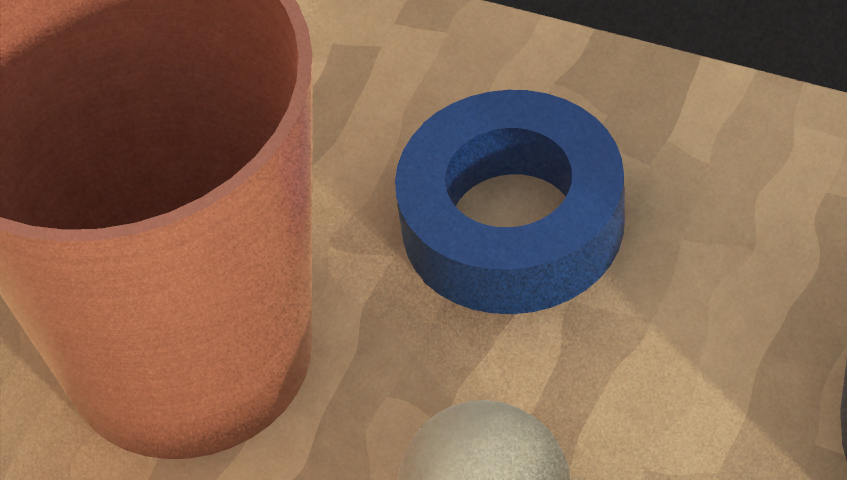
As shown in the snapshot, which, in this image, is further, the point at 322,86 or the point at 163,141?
the point at 322,86

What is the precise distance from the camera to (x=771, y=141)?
0.582 meters

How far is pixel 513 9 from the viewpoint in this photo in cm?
61.8

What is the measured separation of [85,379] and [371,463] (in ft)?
0.239

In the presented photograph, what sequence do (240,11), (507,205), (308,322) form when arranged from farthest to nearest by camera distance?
1. (507,205)
2. (308,322)
3. (240,11)

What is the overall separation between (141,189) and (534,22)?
128mm

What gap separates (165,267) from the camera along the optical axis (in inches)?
18.11

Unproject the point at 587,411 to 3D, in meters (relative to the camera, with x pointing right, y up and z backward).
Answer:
(0.040, -0.041, -0.536)

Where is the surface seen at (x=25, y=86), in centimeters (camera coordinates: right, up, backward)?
(-9.2, 3.6, -51.4)

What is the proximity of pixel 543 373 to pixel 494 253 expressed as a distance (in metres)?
0.032

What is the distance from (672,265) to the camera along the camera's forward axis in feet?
1.839

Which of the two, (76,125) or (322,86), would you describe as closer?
(76,125)

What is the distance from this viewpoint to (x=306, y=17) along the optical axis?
62.3 cm

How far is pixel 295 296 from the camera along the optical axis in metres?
0.511

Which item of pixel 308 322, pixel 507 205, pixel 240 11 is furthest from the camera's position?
pixel 507 205

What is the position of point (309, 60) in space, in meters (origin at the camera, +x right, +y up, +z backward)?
(-0.024, 0.038, -0.471)

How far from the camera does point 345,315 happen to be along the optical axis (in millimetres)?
560

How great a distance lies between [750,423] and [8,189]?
185 millimetres

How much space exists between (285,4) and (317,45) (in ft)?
0.443

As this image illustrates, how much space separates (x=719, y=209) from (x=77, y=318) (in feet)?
0.586

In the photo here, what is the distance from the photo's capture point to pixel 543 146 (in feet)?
1.867

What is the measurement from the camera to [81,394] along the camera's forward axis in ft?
1.706

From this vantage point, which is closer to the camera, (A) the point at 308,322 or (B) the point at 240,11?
(B) the point at 240,11
